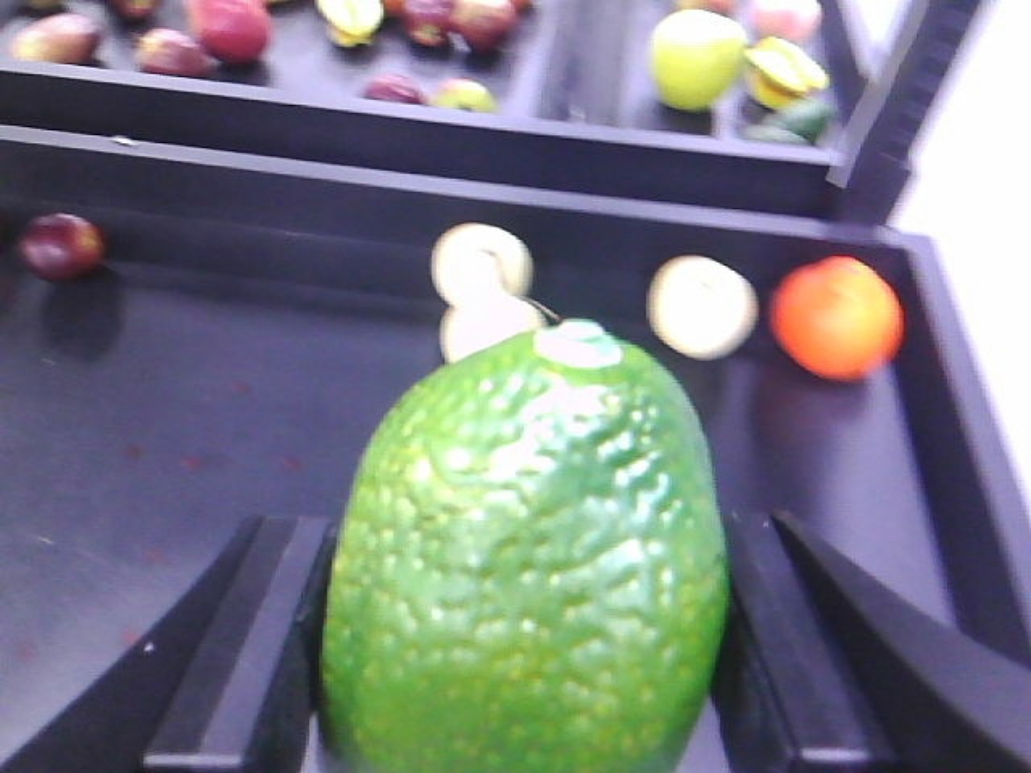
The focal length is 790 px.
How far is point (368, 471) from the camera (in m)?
0.114
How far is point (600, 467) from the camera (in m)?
0.103
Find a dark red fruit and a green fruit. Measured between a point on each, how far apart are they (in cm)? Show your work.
Dark red fruit: at (58, 245), depth ≈ 70.0 cm
Green fruit: at (527, 607), depth ≈ 9.6 cm
Difference across the image ≈ 42.0 cm
Depth difference = 70.0 - 9.6 = 60.4 cm
Total distance = √(difference across the image² + depth difference²) = √(42.0² + 60.4²) = 73.6 cm
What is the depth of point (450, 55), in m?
1.053
